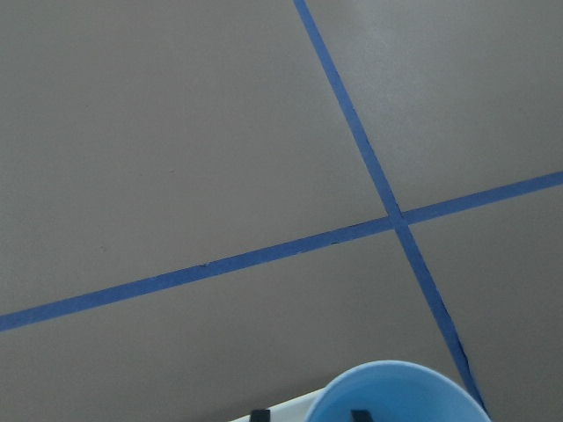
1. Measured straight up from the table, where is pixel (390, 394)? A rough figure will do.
0.03 metres
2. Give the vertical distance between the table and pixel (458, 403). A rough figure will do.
0.04 metres
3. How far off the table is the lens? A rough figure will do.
0.25 metres
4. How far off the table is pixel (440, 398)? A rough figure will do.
0.04 metres
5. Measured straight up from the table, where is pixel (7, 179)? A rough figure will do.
0.00 metres
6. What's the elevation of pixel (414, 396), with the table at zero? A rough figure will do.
0.04 metres
